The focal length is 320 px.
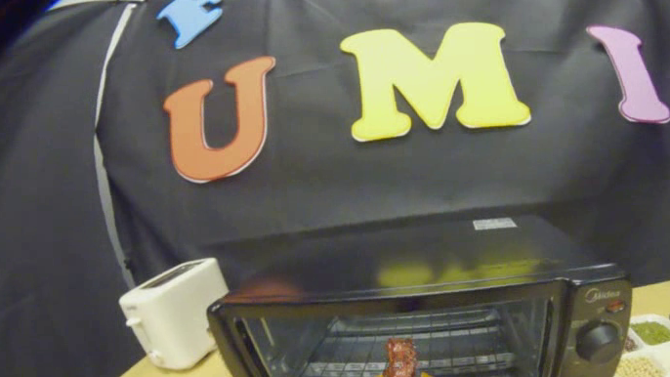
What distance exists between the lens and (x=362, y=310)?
198 mm

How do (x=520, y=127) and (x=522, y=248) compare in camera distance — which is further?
(x=520, y=127)

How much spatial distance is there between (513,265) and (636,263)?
0.58 metres

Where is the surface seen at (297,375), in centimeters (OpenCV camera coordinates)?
(-5.2, 22.1, 27.8)

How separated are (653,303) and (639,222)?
234 mm

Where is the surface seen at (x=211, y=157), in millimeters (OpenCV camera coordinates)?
(-291, -95, 698)

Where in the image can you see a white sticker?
[493,225]

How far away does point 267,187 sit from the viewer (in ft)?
2.17

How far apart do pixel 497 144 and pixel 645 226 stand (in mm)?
407

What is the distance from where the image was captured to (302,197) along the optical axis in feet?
2.10

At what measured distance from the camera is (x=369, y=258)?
296 mm

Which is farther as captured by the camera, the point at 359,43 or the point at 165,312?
the point at 359,43

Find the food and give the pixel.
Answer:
(400, 355)

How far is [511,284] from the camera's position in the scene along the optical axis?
167 mm

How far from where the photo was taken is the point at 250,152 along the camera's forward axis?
26.43 inches

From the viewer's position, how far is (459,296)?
0.18 metres

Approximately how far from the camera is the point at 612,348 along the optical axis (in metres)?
0.12

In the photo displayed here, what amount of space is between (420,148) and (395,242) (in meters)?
0.30

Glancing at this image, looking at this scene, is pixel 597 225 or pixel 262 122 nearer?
pixel 597 225
